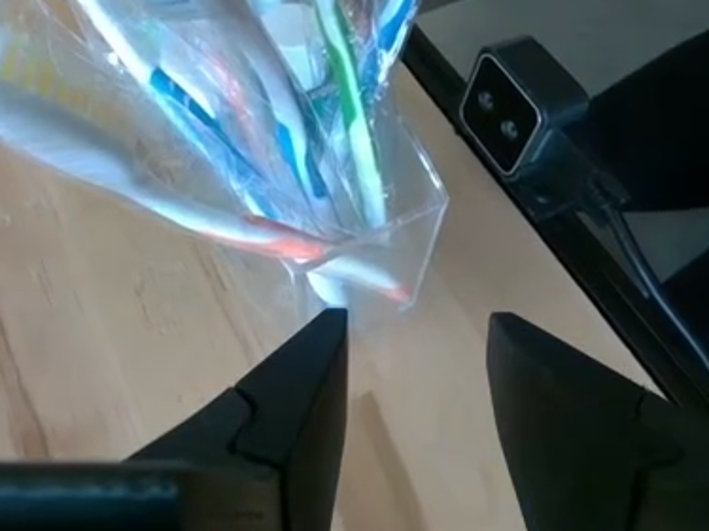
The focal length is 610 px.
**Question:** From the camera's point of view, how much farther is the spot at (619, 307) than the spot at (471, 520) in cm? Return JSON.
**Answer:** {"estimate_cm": 4.1}

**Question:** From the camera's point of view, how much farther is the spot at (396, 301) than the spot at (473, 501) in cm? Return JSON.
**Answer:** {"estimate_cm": 3.4}

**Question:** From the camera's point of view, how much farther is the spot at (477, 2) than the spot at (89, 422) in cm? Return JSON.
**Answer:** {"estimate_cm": 138.8}

